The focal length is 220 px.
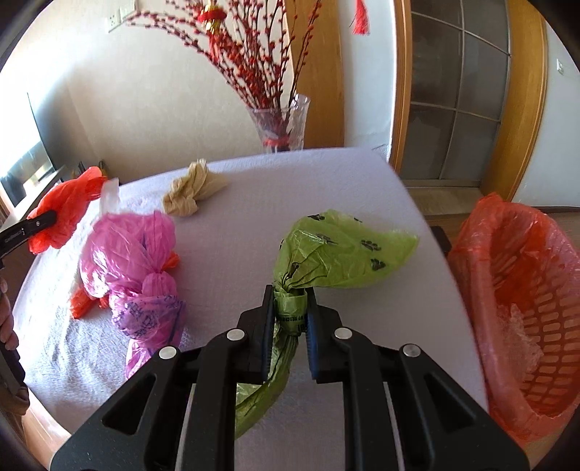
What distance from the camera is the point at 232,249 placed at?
7.83 inches

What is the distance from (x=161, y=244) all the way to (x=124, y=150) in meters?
1.001

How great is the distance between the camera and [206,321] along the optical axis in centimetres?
15.2

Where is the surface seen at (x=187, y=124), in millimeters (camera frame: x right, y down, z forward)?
(-403, -437, 739)

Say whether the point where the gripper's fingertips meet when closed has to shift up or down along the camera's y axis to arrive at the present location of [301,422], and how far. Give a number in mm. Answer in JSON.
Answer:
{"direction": "down", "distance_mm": 76}

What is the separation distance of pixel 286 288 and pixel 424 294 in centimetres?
11.4

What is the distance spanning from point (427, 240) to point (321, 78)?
674 millimetres

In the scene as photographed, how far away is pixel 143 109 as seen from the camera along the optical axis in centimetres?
65.8

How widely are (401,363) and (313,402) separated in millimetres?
78

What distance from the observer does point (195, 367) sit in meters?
0.064

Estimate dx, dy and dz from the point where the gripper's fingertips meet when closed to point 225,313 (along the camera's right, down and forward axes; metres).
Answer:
(-0.049, 0.022, 0.027)

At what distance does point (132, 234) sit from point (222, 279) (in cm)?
8.7

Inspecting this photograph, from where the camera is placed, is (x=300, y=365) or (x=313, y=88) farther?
(x=313, y=88)

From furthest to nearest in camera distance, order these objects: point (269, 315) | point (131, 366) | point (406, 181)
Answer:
point (406, 181), point (131, 366), point (269, 315)

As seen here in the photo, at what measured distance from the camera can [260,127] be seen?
435 mm

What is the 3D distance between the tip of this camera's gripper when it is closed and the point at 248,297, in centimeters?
4.9

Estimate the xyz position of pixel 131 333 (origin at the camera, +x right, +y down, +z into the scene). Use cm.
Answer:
(-10.2, 6.3, 10.8)

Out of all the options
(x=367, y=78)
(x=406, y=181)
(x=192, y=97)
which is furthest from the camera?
(x=406, y=181)

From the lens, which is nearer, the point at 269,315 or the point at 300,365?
the point at 269,315

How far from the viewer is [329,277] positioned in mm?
113

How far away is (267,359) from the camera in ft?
0.226

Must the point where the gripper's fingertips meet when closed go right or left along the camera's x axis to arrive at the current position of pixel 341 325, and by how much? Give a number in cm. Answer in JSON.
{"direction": "right", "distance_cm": 2.0}

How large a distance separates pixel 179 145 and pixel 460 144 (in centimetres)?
155.6

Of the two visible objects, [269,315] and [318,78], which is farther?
[318,78]

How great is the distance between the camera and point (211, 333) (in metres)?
0.145

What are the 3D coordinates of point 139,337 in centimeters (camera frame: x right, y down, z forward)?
(-9.6, 6.5, 10.8)

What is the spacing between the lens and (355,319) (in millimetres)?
142
